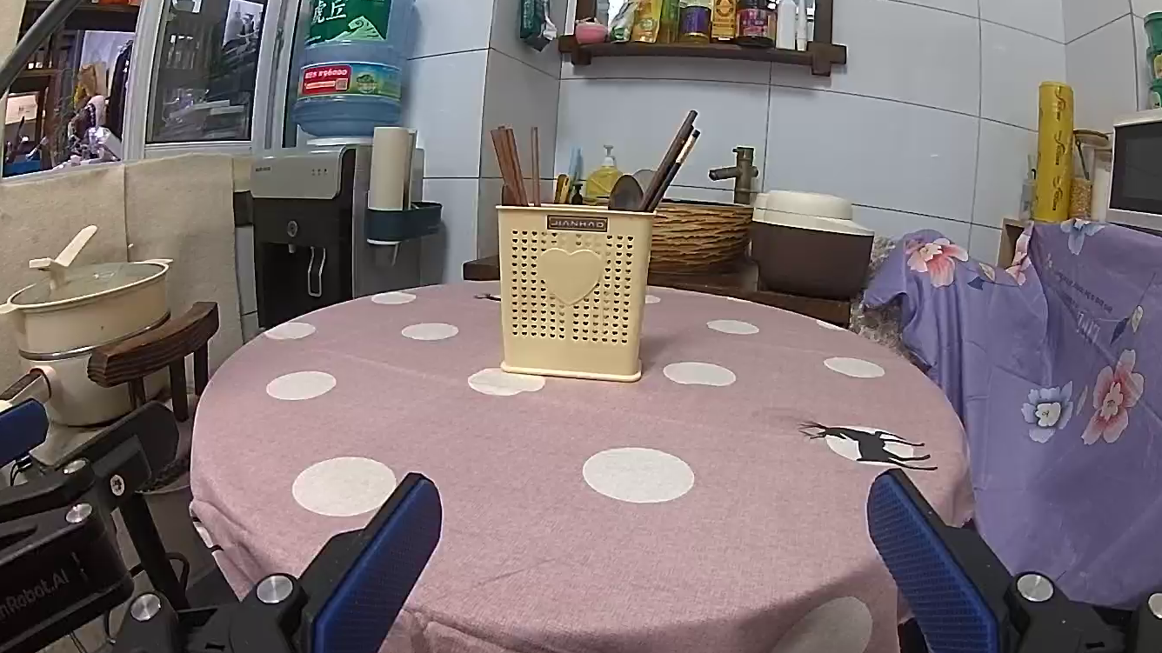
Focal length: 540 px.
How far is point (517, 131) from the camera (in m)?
1.245
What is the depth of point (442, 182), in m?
1.135
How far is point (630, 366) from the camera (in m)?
0.493
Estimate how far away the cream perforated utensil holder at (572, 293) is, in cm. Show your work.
Actual span: about 13.0 cm
Edges: (501, 285), (644, 297)
Span in the image = sqrt((644 - 501)^2 + (297 - 285)^2) = 144 px
Distance = focal length * actual span / span in the image = 540 * 13.0 / 144 = 48.8 cm
